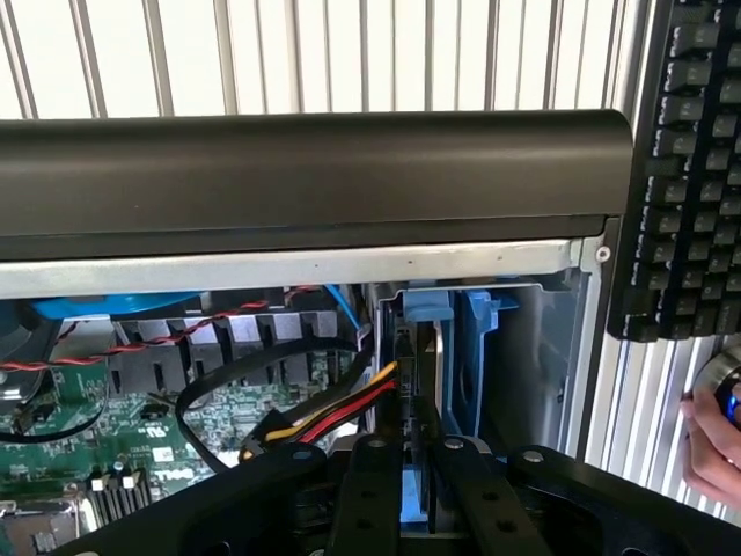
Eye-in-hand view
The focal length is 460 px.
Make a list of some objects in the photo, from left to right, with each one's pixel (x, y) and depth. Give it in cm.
green motherboard: [120, 437], 31.9 cm
black power connector cable: [237, 370], 21.6 cm
blue plastic drive bracket: [419, 306], 15.6 cm
blue plastic drive bracket: [478, 309], 18.0 cm
black keyboard: [679, 272], 30.0 cm

